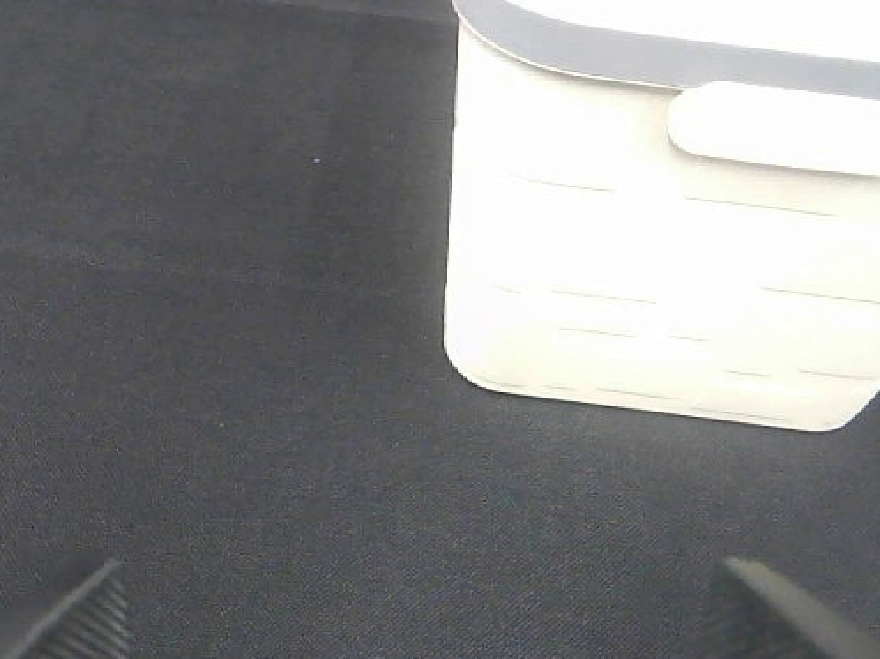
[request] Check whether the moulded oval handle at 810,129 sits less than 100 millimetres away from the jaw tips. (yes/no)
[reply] No
